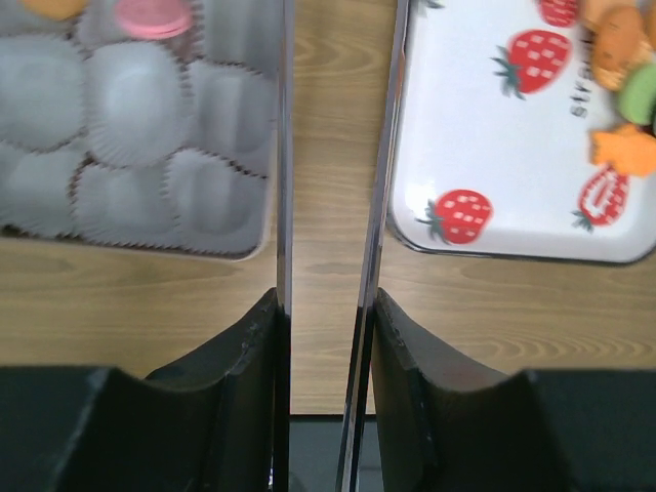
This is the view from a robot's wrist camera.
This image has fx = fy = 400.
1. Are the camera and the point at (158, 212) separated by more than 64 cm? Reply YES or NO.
NO.
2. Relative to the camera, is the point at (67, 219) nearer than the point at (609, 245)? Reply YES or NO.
YES.
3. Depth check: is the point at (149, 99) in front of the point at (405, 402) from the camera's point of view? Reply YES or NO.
NO.
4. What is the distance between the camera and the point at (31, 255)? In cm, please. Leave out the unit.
28.9
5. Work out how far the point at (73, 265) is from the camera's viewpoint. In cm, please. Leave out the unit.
29.5
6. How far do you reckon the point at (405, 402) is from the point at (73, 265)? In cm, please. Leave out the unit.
30.1
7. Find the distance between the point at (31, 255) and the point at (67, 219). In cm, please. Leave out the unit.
6.0
